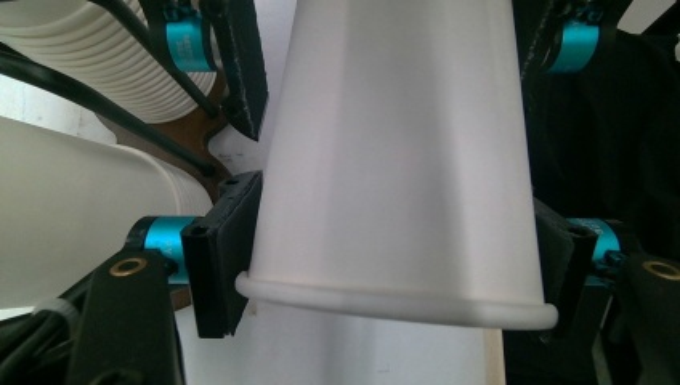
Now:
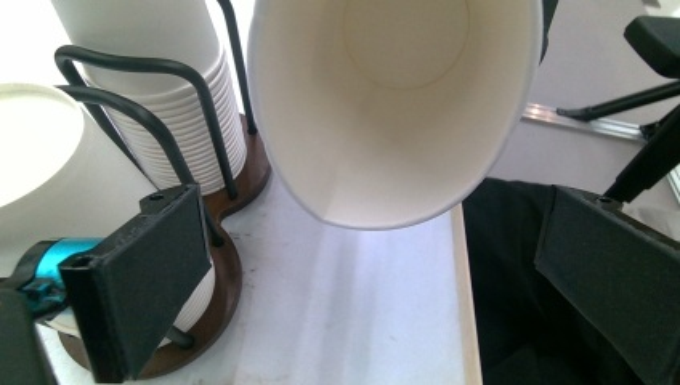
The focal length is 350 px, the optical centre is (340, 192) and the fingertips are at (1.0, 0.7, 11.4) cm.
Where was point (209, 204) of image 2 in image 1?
[186, 130]
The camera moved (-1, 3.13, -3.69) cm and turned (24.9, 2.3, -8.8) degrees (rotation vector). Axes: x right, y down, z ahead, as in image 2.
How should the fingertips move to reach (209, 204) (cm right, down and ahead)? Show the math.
In image 1: (186, 130)
Lens distortion: small
Without the rotation = (186, 130) rotated by (-24.9, -2.3, 8.8) degrees = (168, 259)
Shift in y = 259 - 204 = 55 px
Pixels from centre = 259 - 192 = 67 px
Depth = (focal length * move down - pixels from centre * move ahead) / shift = (350 * 3.13 - 67 * (-3.69)) / 55 = (1095.5 - (-247.23)) / 55 = 1342.73 / 55 = 24.4 cm
Right of the camera = (x - centre x) * depth / focal length = (209 - 340) * 24.4 / 350 = -9.1 cm
Down from the camera = (y - centre y) * depth / focal length = (204 - 192) * 24.4 / 350 = 0.8 cm
From the fingertips = (right, down, depth) - fingertips = (-9.1, 0.8, 24.4) - (1.0, 0.7, 11.4) = (-10.1, 0.1, 13.0) cm
If I closed now, would that point be between the fingertips? no
